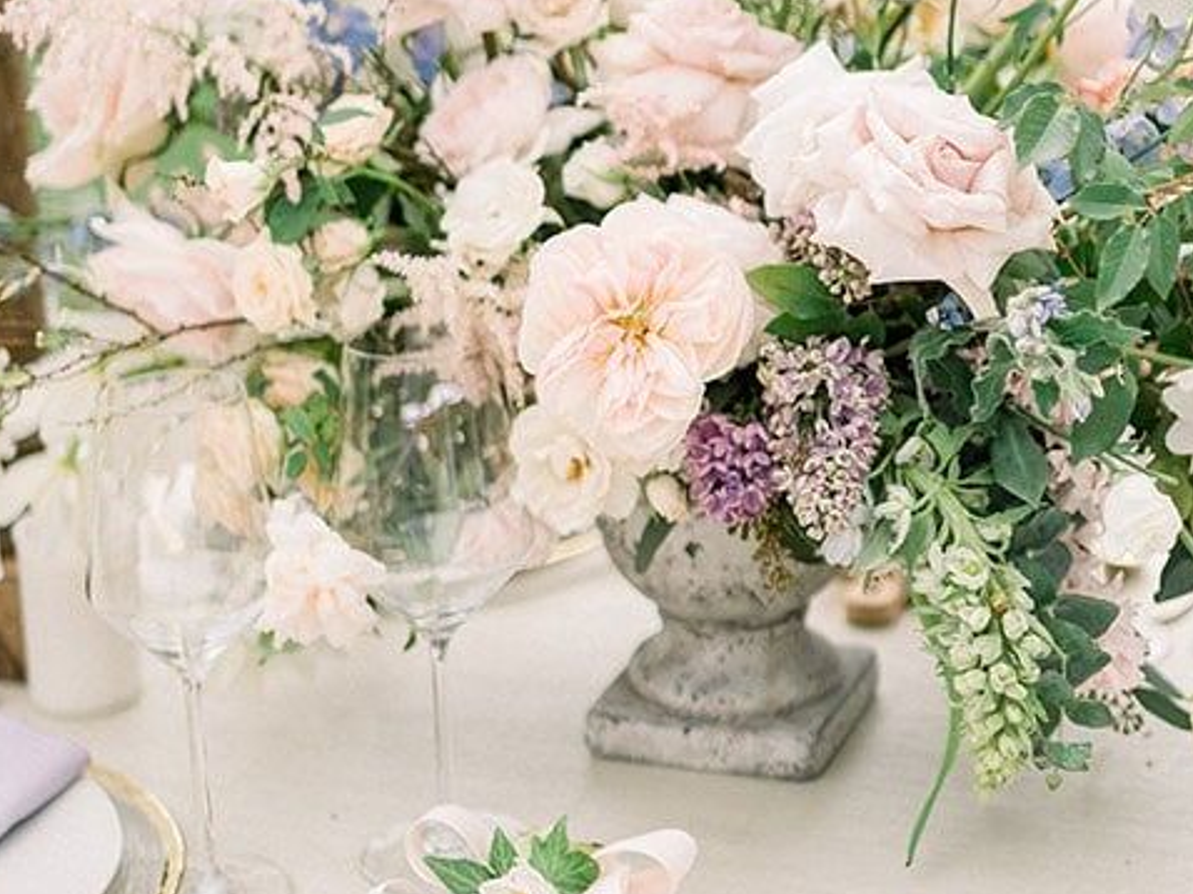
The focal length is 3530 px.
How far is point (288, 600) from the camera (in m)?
1.23
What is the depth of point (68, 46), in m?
1.32
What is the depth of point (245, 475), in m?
1.25
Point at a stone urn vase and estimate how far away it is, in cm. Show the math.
Location: (727, 658)
Endpoints: (610, 525), (819, 767)
Size in pixels = sqrt((819 - 610)^2 + (767 - 525)^2) = 320 px
Actual size: about 12.4 cm
Depth = focal length * actual size / size in pixels = 3530 * 12.4 / 320 = 136.8 cm
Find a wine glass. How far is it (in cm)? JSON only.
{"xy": [185, 580], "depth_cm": 124.8}
